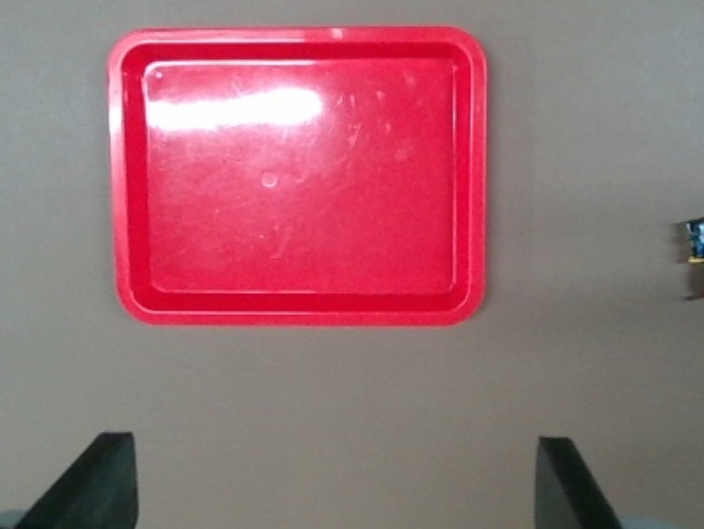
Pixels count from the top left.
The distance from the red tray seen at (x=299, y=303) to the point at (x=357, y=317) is 5.7 centimeters.
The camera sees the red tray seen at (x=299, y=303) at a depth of 63.9 centimeters.
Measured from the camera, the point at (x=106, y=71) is 62.3 centimeters away.
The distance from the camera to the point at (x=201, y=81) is 62.0 centimeters.
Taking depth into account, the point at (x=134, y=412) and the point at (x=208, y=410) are 7.2 centimeters apart.
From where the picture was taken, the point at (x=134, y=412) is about 67.9 centimeters away.
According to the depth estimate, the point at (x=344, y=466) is 67.8 centimeters from the camera.
